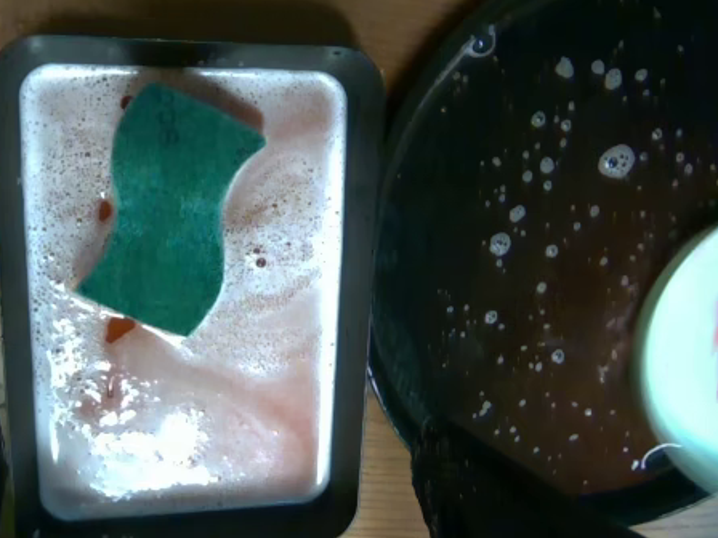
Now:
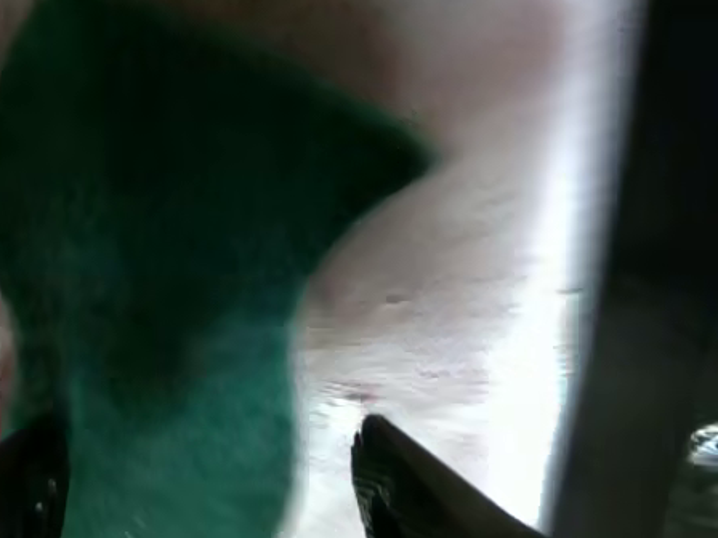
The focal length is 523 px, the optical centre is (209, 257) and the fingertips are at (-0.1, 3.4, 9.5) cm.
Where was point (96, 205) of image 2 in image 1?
[155, 153]
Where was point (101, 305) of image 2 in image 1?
[152, 188]
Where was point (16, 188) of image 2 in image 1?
[126, 148]
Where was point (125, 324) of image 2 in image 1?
[160, 195]
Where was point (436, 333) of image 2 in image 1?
[291, 224]
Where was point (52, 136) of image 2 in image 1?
[141, 131]
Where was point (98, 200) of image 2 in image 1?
[155, 151]
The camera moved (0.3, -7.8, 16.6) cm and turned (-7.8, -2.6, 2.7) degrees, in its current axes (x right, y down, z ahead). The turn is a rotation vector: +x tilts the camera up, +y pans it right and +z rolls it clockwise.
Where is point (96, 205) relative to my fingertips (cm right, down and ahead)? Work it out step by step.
In image 1: (155, 153)
Lens distortion: small
With the camera's turn undone = (155, 153) rotated by (7.8, 2.6, -2.7) degrees = (171, 79)
Disparity in y = 79 - 205 = -126 px
Pixels from centre = 79 - 257 = -178 px
Depth = (focal length * move down - pixels from centre * move ahead) / disparity = (523 * (-7.8) - (-178) * 16.6) / (-126) = (-4079.4 - (-2954.8)) / (-126) = -1124.6 / (-126) = 8.9 cm
Right of the camera = (x - centre x) * depth / focal length = (96 - 209) * 8.9 / 523 = -1.9 cm
Down from the camera = (y - centre y) * depth / focal length = (205 - 257) * 8.9 / 523 = -0.9 cm
From the fingertips = (right, down, depth) - fingertips = (-1.9, -0.9, 8.9) - (-0.1, 3.4, 9.5) = (-1.8, -4.3, -0.6) cm
Would closing now pinch that exact spot? no
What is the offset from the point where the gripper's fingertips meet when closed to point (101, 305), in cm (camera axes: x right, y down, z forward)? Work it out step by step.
In image 1: (152, 188)
Lens distortion: small
With the camera's turn undone = (152, 188) rotated by (7.8, 2.6, -2.7) degrees = (170, 117)
Disparity in y = 117 - 305 = -188 px
Pixels from centre = 117 - 257 = -140 px
Depth = (focal length * move down - pixels from centre * move ahead) / disparity = (523 * (-7.8) - (-140) * 16.6) / (-188) = (-4079.4 - (-2324)) / (-188) = -1755.4 / (-188) = 9.3 cm
Right of the camera = (x - centre x) * depth / focal length = (101 - 209) * 9.3 / 523 = -1.9 cm
Down from the camera = (y - centre y) * depth / focal length = (305 - 257) * 9.3 / 523 = 0.9 cm
From the fingertips = (right, down, depth) - fingertips = (-1.9, 0.9, 9.3) - (-0.1, 3.4, 9.5) = (-1.8, -2.5, -0.2) cm
Would closing now pinch that exact spot? no
